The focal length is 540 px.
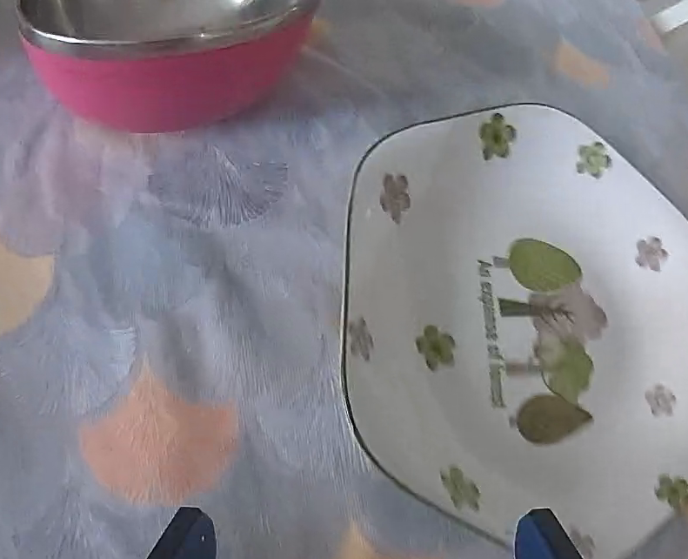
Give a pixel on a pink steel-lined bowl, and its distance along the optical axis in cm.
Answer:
(171, 23), 20.8 cm

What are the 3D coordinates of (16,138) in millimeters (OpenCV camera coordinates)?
(-144, -69, 201)

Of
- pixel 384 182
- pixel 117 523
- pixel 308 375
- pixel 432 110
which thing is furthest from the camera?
pixel 432 110

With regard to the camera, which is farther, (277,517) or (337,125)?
(337,125)

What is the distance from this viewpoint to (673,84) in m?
0.343

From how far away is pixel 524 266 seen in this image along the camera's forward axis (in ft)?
0.764

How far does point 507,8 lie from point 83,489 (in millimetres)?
358

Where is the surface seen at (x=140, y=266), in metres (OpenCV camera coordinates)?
(-0.077, -0.007, 0.193)

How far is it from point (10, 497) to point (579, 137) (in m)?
0.285

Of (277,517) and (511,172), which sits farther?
(511,172)

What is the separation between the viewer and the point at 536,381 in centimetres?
21.4

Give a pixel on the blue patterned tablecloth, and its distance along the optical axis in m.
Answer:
(63, 335), 0.178 m

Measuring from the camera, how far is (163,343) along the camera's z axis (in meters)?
0.185

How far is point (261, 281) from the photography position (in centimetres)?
20.2

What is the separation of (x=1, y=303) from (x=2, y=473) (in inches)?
2.52

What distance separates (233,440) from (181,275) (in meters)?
0.064

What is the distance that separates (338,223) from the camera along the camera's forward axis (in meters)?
0.218

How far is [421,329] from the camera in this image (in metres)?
0.210

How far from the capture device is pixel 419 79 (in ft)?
0.859
